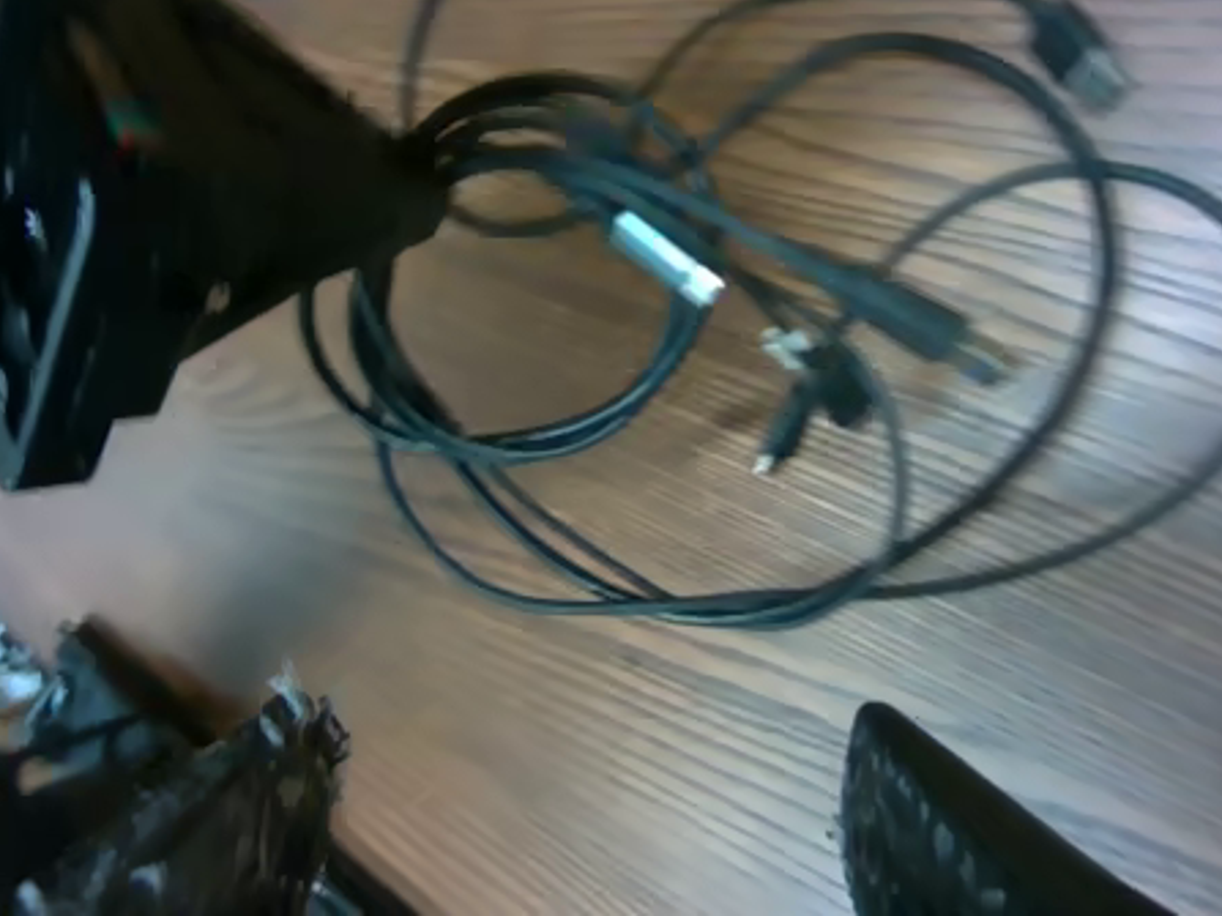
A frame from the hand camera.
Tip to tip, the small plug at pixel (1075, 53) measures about 3 cm.
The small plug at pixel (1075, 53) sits 24 cm from the camera.
